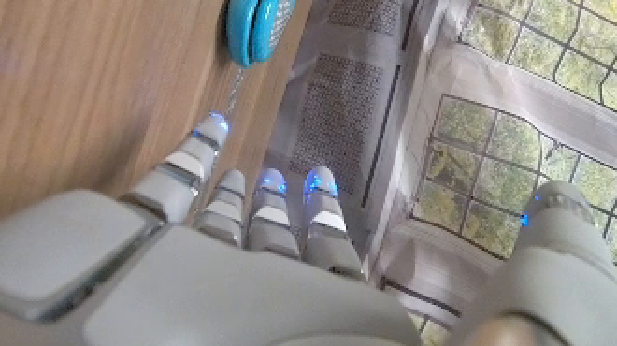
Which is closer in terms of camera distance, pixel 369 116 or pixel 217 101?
pixel 217 101

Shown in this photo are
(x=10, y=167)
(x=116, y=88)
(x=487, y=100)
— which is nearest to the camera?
(x=10, y=167)

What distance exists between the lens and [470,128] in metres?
0.53

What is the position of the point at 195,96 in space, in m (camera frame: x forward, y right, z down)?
(0.260, -0.070, -0.045)

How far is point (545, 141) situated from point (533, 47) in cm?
11.3

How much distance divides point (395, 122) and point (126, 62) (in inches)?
17.22

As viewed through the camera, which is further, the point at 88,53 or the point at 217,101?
the point at 217,101

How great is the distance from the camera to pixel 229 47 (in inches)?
10.58

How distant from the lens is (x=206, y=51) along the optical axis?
0.25 meters

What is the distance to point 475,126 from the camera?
523 millimetres

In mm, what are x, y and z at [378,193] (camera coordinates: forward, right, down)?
(578, 99, 25)

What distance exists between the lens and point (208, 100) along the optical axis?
285 millimetres

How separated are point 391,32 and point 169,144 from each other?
398 millimetres

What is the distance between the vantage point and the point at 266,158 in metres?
0.62

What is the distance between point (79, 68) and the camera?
0.14m

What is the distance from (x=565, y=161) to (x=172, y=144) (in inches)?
19.94

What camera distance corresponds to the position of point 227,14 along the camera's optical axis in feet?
0.88

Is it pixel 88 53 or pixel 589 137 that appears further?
pixel 589 137

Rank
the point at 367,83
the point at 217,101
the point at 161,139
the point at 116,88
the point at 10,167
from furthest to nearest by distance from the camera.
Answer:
the point at 367,83, the point at 217,101, the point at 161,139, the point at 116,88, the point at 10,167

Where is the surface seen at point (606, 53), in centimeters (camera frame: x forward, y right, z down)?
(53.4, 39.8, -14.8)

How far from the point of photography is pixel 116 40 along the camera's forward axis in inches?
6.36

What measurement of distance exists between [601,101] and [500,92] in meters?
0.15

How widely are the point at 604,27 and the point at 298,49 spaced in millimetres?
414
